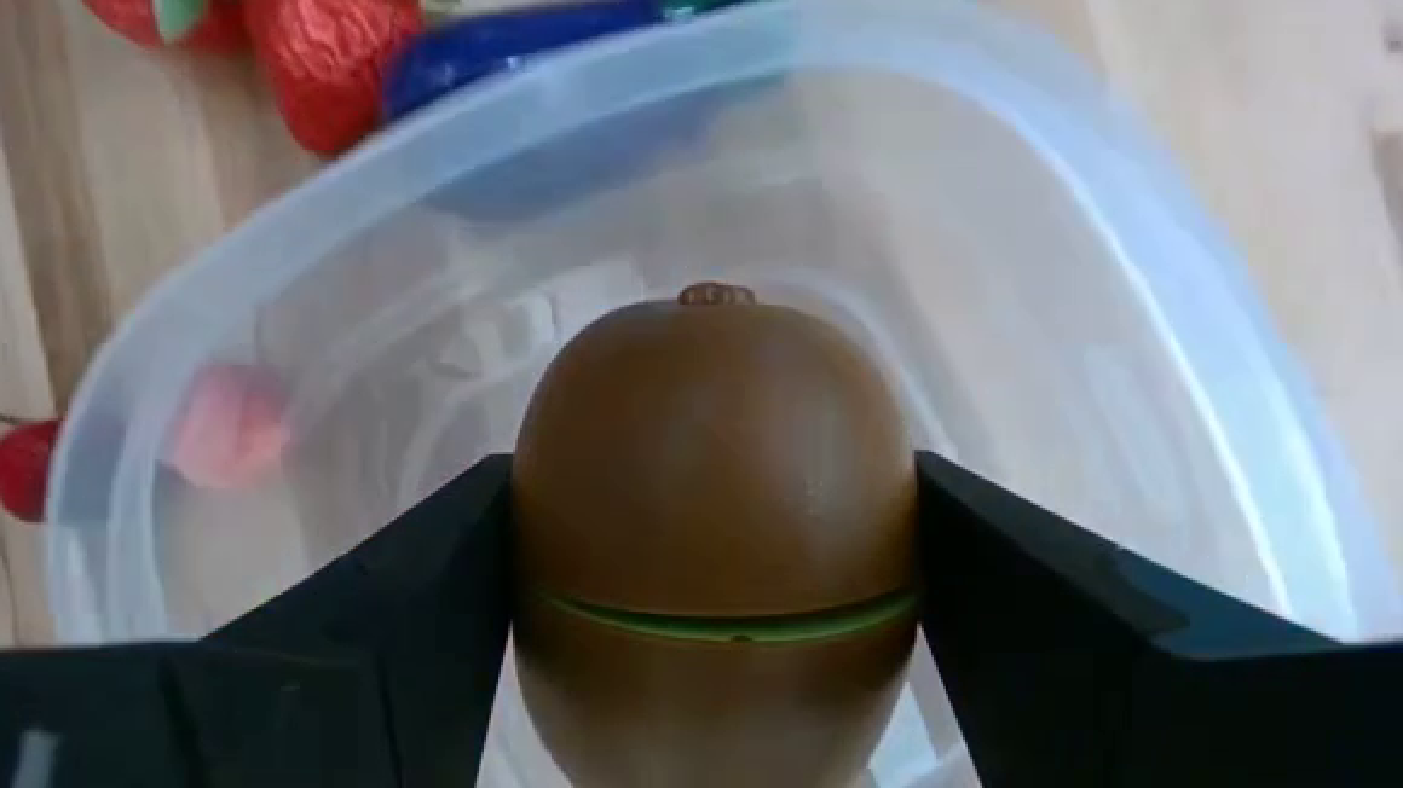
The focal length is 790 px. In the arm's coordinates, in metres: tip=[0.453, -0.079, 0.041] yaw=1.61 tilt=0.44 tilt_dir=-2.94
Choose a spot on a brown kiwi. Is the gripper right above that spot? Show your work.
Brown kiwi: pixel (717, 511)
Spot straight below the gripper: (721, 490)
Offset right in the image ≈ -0.001 m
Offset up in the image ≈ 0.000 m
Image right, in the arm's axes = (cos(yaw), sin(yaw)) = (cos(1.61), sin(1.61)) = (-0.039, 0.999)
Image up, in the arm's axes = (-sin(yaw), cos(yaw)) = (-0.999, -0.039)
Move = offset right · image right + offset up · image up = -0.001 · (-0.039, 0.999) + 0.000 · (-0.999, -0.039) = (0.000, -0.001) m
Goal = tip + move = (0.453, -0.079) + (0.000, -0.001) = (0.453, -0.080) m
Length of the move = √(0.000² + (-0.001)²) = 0.001 m
Lined up (within 0.02 m)? 0.001 < 0.02, so yes
